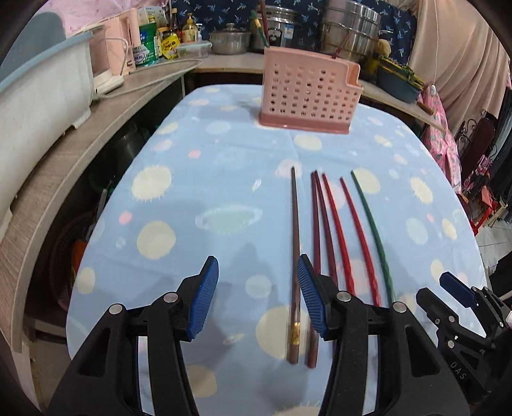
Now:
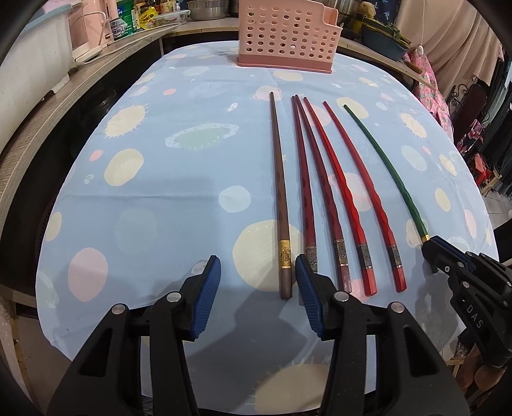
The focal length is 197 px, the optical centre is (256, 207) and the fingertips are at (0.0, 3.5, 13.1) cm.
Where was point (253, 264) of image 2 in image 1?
[271, 339]
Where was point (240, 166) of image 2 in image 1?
[263, 256]
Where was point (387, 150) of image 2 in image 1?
[391, 230]
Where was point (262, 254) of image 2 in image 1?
[278, 332]
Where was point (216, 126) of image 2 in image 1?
[241, 208]
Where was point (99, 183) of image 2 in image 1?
[132, 252]
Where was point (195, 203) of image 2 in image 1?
[224, 288]
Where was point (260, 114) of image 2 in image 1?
[281, 195]
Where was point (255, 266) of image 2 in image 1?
[273, 341]
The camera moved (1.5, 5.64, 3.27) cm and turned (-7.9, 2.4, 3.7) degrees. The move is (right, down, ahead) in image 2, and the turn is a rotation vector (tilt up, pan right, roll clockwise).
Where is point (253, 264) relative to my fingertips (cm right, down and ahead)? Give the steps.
Match in image 1: (271, 339)
Lens distortion: too large to triangulate
Depth ≈ 12.7 cm
Right of the camera = (x − centre x) × depth ÷ focal length = (253 − 256) × 12.7 ÷ 197 = -0.2 cm
Down from the camera = (y − centre y) × depth ÷ focal length = (264 − 207) × 12.7 ÷ 197 = 3.7 cm
From the fingertips = (right, down, depth) − fingertips = (-0.2, 3.7, 12.7) − (0.0, 3.5, 13.1) = (-0.2, 0.2, -0.4) cm
Between the fingers? yes
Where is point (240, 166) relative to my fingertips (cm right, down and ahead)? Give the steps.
Match in image 1: (263, 256)
Lens distortion: small
With the camera's turn undone = (263, 256) rotated by (7.9, -2.4, -3.7) degrees = (257, 228)
Disparity in y = 228 − 166 = 62 px
Pixels from centre = 228 − 207 = 21 px
Depth = (focal length × move down − pixels from centre × move ahead) ÷ disparity = (197 × 5.64 − 21 × 3.27) ÷ 62 = (1111.08 − 68.67) ÷ 62 = 1042.41 ÷ 62 = 16.8 cm
Right of the camera = (x − centre x) × depth ÷ focal length = (240 − 256) × 16.8 ÷ 197 = -1.4 cm
Down from the camera = (y − centre y) × depth ÷ focal length = (166 − 207) × 16.8 ÷ 197 = -3.5 cm
From the fingertips = (right, down, depth) − fingertips = (-1.4, -3.5, 16.8) − (0.0, 3.5, 13.1) = (-1.4, -7.0, 3.7) cm
Between the fingers? no
